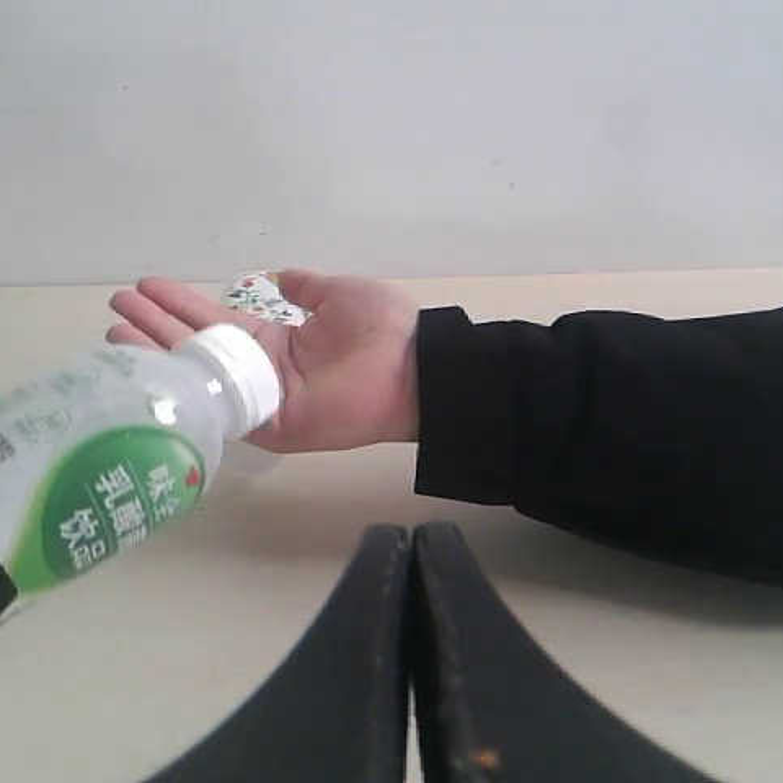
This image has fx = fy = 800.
(1) If I wanted my jaws lined up with the bottle at column 111, row 465, how far would I slide sideways in m?
Solution: Left: 0.079 meters
(2) Is the black sleeve at column 664, row 442 to the gripper's left or to its right?
Solution: Right
(3) Looking down the gripper's axis, how far ahead of the tips is the black sleeve at column 664, row 442 in m?
Solution: About 0.186 meters
